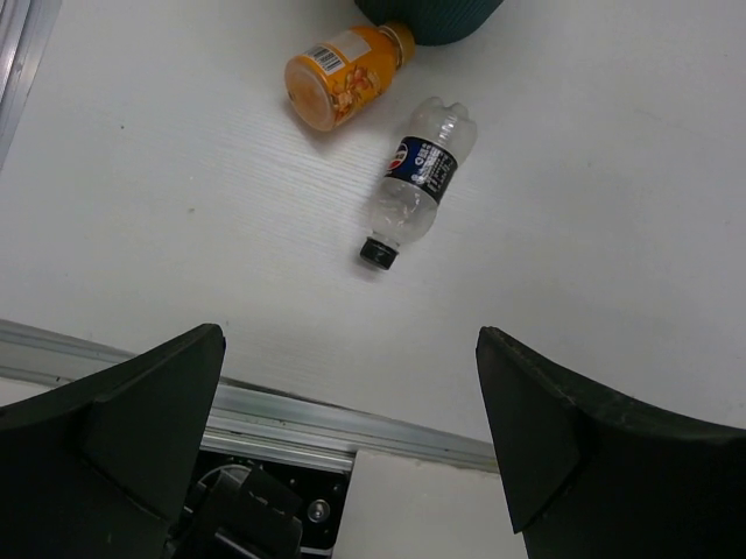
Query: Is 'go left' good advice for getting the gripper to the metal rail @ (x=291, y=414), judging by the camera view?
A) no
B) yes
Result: B
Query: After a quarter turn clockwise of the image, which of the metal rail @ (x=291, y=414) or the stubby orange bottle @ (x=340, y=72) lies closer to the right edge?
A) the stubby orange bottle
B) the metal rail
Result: A
